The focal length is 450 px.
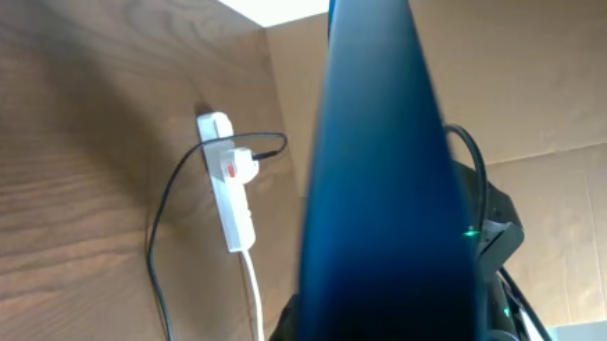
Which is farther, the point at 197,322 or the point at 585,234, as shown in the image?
the point at 585,234

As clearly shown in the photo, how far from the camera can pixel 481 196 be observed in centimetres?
27.9

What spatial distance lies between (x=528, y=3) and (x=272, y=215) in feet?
2.245

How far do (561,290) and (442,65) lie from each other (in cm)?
57.6

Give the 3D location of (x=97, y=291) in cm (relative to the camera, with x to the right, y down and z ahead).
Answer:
(-18.2, 10.9, 42.6)

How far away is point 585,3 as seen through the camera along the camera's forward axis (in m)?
0.863

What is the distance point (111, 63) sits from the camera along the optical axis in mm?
512

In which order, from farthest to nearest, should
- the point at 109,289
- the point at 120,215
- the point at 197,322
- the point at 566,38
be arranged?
the point at 566,38 → the point at 197,322 → the point at 120,215 → the point at 109,289

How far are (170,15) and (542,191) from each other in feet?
2.642

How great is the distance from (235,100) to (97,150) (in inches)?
15.22

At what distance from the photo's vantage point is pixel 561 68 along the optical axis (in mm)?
890

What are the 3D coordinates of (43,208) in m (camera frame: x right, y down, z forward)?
(-0.207, 0.031, 0.390)

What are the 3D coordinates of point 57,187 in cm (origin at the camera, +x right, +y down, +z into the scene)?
(-20.5, 1.5, 40.8)

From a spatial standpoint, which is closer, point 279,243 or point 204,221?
point 204,221

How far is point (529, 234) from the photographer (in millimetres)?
953

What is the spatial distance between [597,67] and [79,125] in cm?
94.0

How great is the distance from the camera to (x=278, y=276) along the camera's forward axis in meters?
0.857

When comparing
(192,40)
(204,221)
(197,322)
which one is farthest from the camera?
(192,40)

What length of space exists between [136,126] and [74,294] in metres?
0.202

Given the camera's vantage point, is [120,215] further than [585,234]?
No

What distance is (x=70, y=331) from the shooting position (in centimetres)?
39.0

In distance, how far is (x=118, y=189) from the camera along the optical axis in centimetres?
48.3

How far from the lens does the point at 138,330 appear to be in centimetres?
46.7
